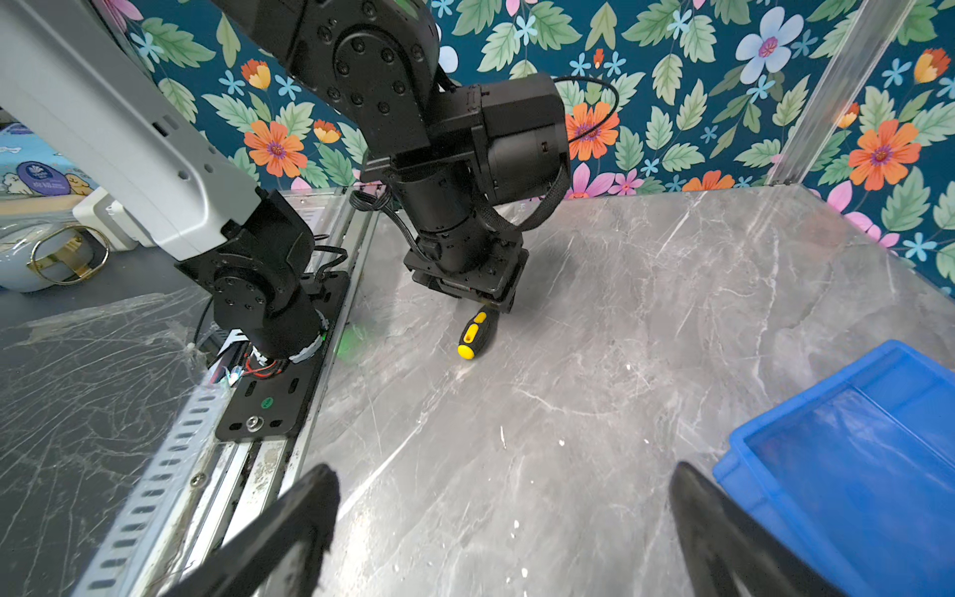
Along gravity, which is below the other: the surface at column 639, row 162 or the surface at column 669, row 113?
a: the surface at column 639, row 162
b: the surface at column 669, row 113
a
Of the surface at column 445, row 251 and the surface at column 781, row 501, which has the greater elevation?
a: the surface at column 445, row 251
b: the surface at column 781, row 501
a
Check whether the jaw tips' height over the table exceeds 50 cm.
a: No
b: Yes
a
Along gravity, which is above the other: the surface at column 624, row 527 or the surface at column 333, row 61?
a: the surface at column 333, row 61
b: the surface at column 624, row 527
a
